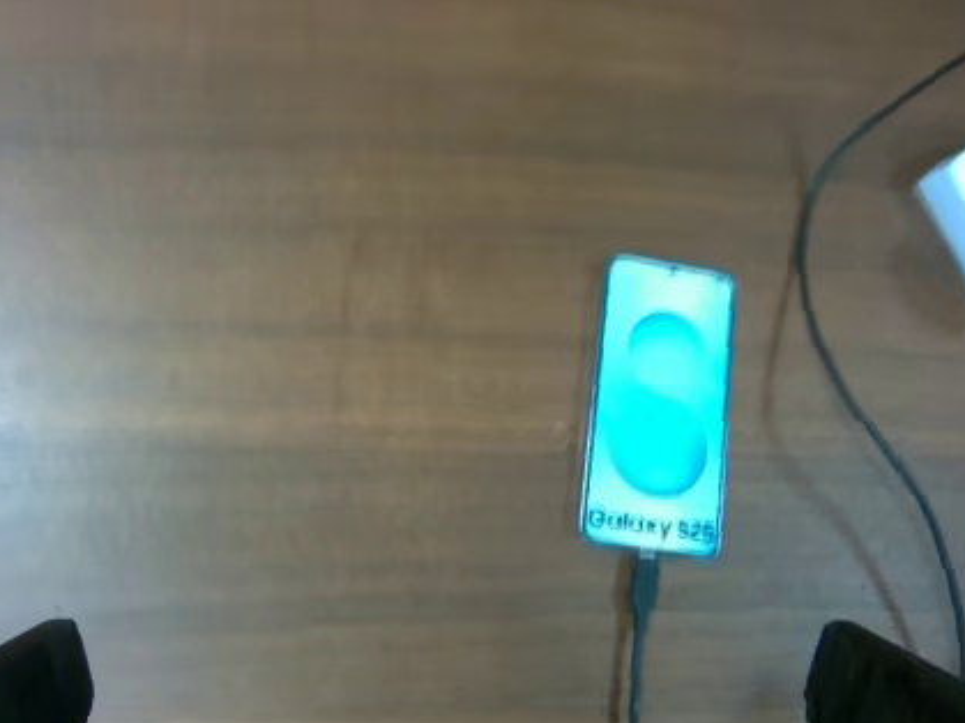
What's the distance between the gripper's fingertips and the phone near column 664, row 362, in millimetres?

305 millimetres

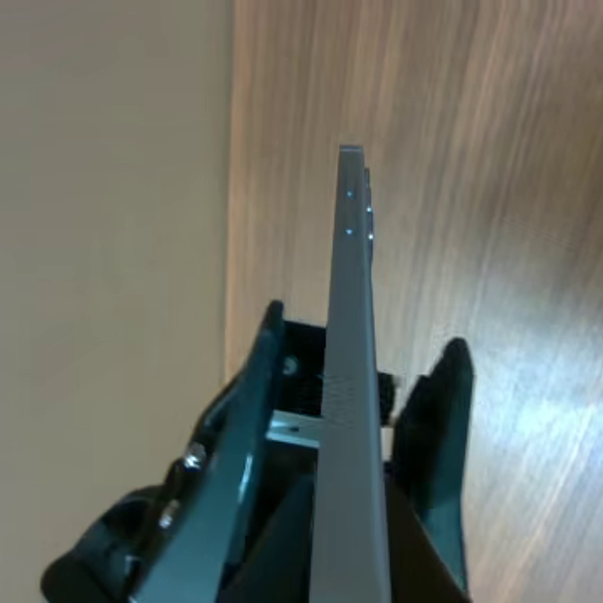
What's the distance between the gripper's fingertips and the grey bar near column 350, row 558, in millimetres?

30 millimetres

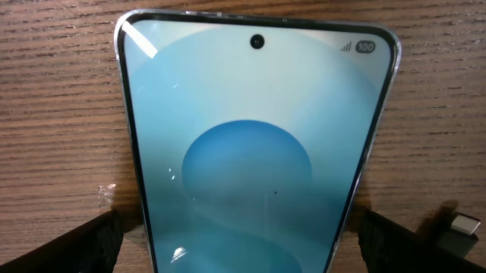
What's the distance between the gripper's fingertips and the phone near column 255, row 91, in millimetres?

55 millimetres

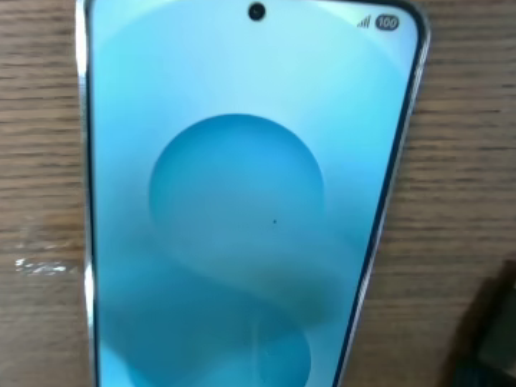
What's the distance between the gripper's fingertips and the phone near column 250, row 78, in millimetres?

63 millimetres

